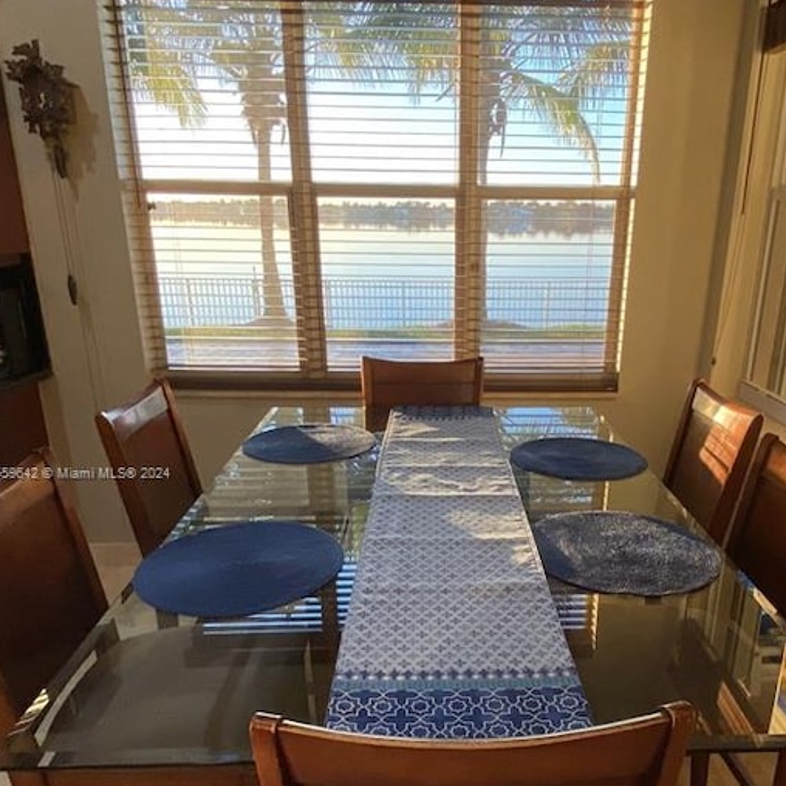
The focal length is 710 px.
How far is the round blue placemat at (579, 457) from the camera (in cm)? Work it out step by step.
Opposite edges: (510, 458), (647, 462)
Real size ≈ 36.1 cm
Apparent size = sqrt((647 - 510)^2 + (462 - 458)^2) = 137 px
Depth = focal length * real size / apparent size = 710 * 36.1 / 137 = 187.1 cm
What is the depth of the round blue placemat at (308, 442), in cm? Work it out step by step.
Opposite edges: (242, 444), (375, 444)
Real size ≈ 36.9 cm
Apparent size = 375 - 242 = 133 px
Depth = focal length * real size / apparent size = 710 * 36.9 / 133 = 197.0 cm
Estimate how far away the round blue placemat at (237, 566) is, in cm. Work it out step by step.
Opposite edges: (134, 591), (341, 550)
Real size ≈ 38.7 cm
Apparent size = sqrt((341 - 134)^2 + (591 - 550)^2) = 211 px
Depth = focal length * real size / apparent size = 710 * 38.7 / 211 = 130.2 cm
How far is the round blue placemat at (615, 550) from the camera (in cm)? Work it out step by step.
Opposite edges: (536, 544), (720, 565)
Real size ≈ 36.0 cm
Apparent size = sqrt((720 - 536)^2 + (565 - 544)^2) = 185 px
Depth = focal length * real size / apparent size = 710 * 36.0 / 185 = 138.2 cm
